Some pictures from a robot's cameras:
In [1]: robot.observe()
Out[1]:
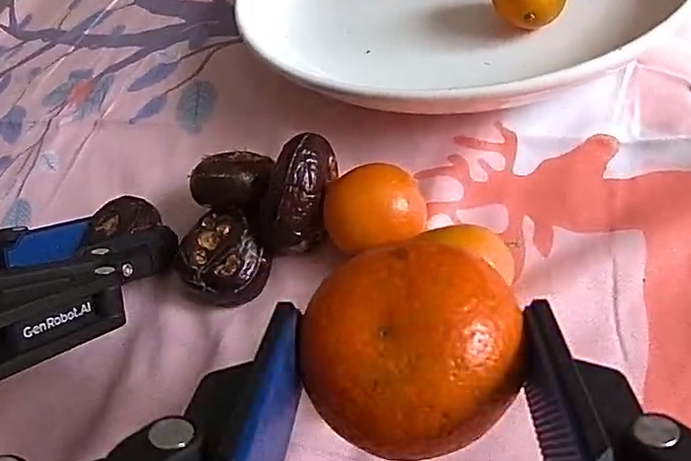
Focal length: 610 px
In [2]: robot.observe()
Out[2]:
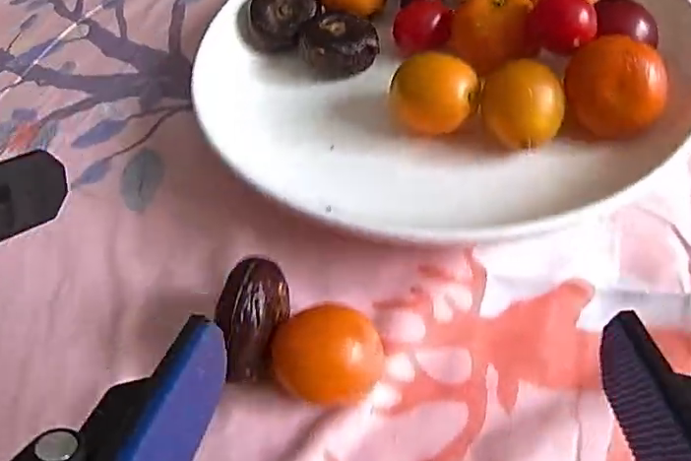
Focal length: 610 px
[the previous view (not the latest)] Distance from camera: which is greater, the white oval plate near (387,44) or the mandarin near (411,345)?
white oval plate
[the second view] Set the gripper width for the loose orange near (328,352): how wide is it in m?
0.038
